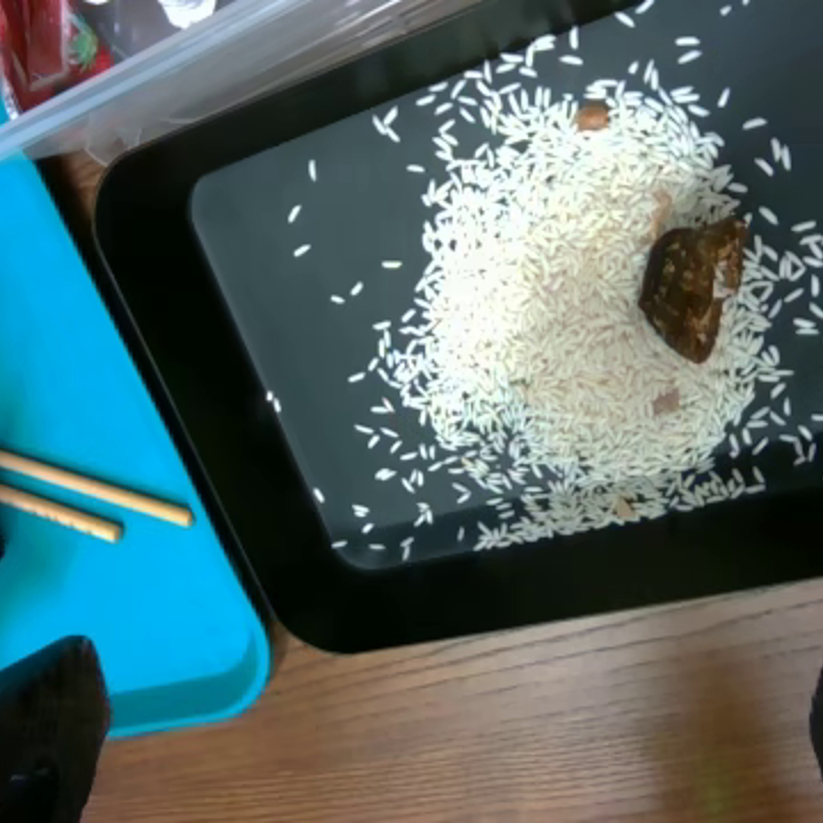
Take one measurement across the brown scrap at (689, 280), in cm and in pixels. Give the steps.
Physical span ≈ 3.6 cm
Opposite edges: (665, 339), (713, 225)
Span in pixels = √((713 - 665)² + (339 - 225)²) = 124 px
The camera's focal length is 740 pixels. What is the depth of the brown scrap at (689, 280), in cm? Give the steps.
Distance = focal length · physical span / span in pixels = 740 · 3.6 / 124 = 21.5 cm
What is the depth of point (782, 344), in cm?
24.1
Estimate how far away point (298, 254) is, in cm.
26.1
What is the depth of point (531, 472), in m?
0.275
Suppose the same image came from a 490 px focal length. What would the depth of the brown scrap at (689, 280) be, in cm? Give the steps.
Distance = focal length · physical span / span in pixels = 490 · 3.6 / 124 = 14.2 cm
